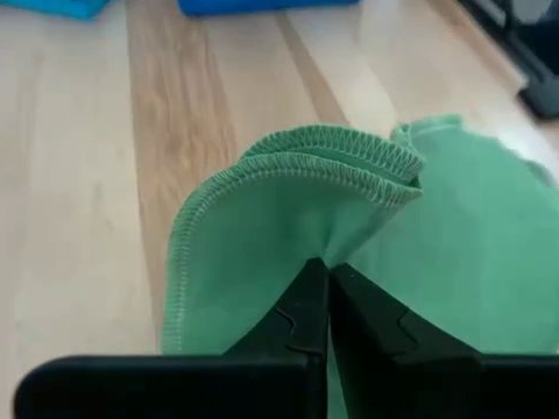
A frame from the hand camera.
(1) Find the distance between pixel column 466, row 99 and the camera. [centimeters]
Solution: 22.4 centimeters
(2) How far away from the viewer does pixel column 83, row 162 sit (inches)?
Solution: 6.9 inches
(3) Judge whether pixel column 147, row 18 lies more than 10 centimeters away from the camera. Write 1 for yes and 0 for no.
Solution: 1
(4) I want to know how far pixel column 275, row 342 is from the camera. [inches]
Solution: 2.4 inches
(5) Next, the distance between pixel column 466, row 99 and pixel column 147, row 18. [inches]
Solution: 8.1 inches
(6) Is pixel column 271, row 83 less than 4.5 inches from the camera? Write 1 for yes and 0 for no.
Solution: 0
